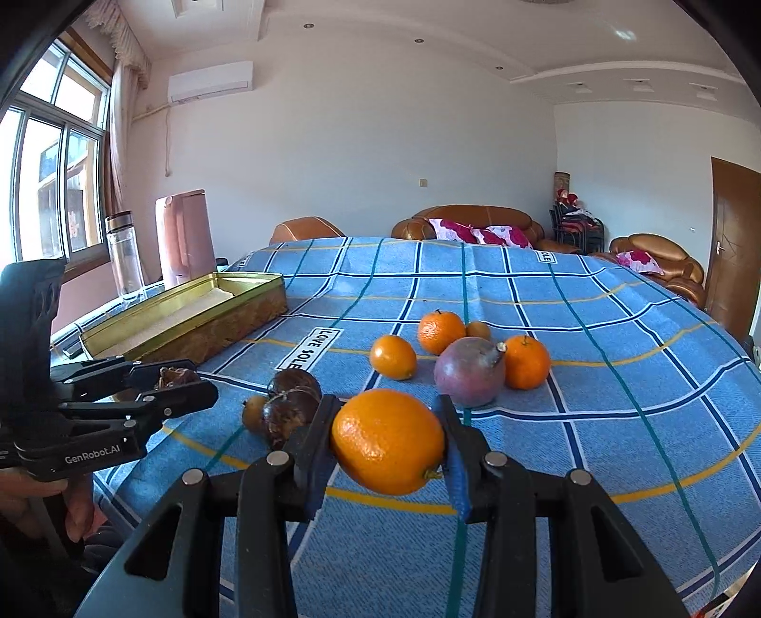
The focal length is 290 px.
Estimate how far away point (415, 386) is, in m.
0.231
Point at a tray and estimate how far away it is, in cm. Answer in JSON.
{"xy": [196, 318], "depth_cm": 26.3}
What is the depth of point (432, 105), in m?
2.498
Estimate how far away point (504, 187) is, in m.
3.220
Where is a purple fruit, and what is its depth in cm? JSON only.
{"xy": [469, 372], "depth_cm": 18.6}
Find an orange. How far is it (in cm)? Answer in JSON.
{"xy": [386, 440], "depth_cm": 8.2}
